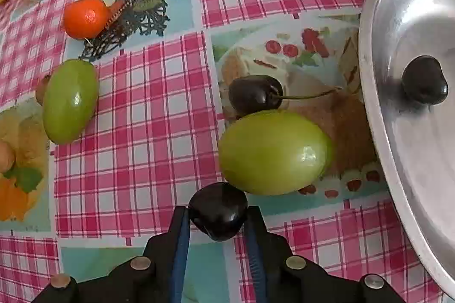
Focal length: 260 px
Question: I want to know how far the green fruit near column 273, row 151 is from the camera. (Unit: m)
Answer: about 0.10 meters

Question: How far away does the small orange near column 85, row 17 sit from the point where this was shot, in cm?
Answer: about 16 centimeters

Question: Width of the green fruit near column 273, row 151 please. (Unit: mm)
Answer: about 49 millimeters

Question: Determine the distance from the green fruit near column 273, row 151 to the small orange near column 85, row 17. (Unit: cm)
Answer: about 16 centimeters

